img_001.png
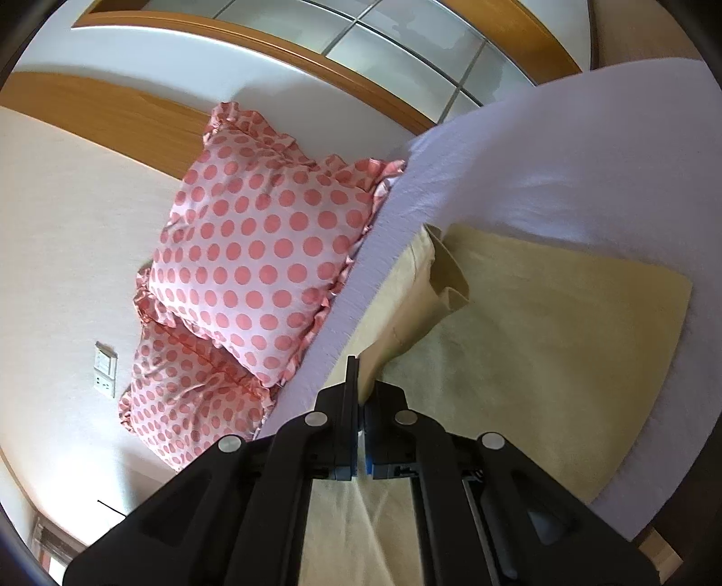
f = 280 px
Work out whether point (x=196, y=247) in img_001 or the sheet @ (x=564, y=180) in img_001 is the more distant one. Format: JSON {"answer": "point (x=196, y=247) in img_001"}
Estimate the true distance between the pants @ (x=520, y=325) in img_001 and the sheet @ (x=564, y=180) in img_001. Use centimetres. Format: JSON {"answer_cm": 8.7}
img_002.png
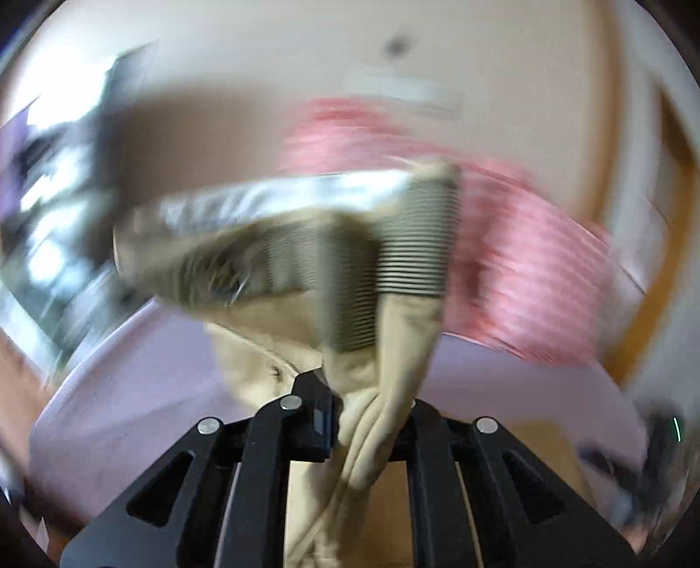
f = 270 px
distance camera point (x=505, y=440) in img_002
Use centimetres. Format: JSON {"answer_cm": 5.7}
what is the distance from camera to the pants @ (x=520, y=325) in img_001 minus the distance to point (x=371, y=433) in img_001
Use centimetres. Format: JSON {"answer_cm": 3.7}
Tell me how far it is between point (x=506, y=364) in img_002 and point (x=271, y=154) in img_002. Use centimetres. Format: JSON {"answer_cm": 68.9}
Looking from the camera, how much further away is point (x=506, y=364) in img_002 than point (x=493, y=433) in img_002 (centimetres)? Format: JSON {"answer_cm": 40.1}
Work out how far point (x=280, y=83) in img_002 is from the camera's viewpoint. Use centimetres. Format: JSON {"answer_cm": 47.8}
